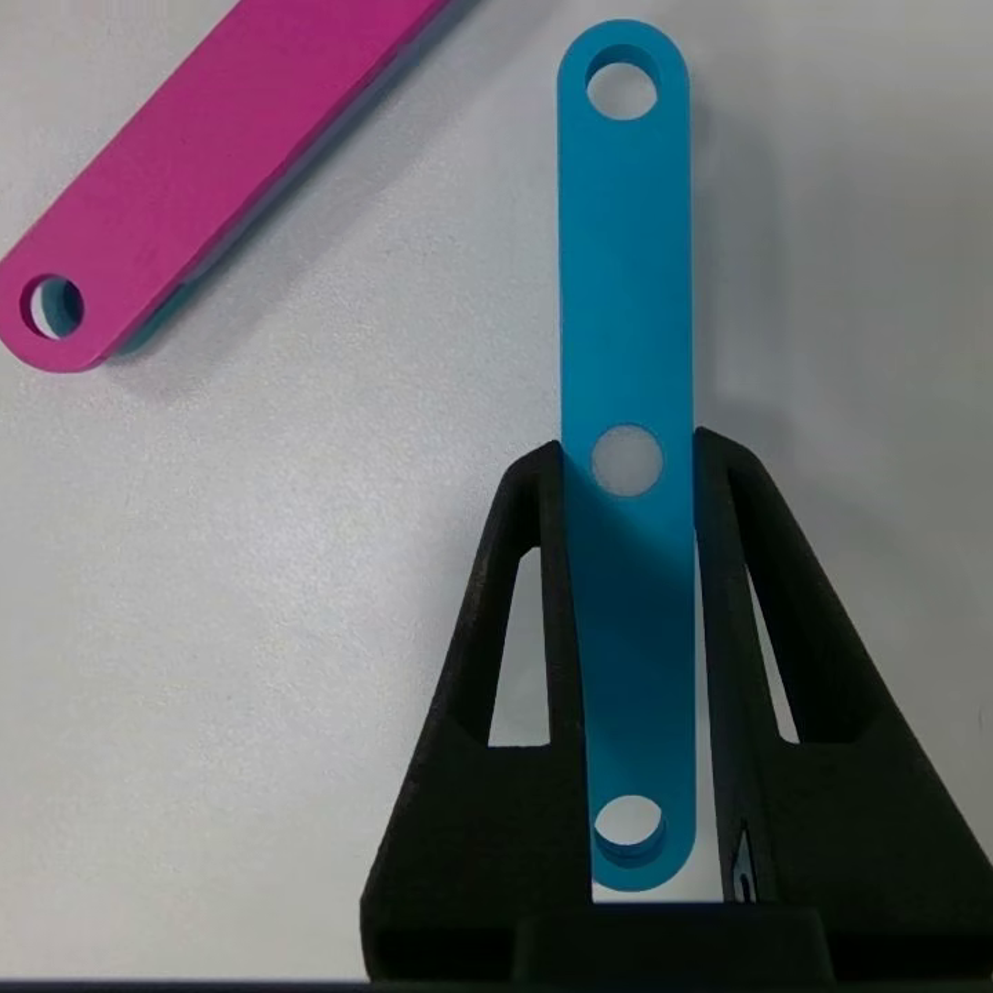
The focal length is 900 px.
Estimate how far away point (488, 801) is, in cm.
8.1
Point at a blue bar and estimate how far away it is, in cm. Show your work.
Location: (625, 276)
Endpoints: (565, 455), (692, 454)
Apparent span = √((692 - 565)² + (455 - 454)²) = 127 px
Actual span ≈ 1.8 cm
Depth = focal length × actual span / apparent span = 900 × 1.8 / 127 = 12.8 cm
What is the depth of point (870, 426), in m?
0.146
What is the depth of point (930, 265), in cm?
14.3
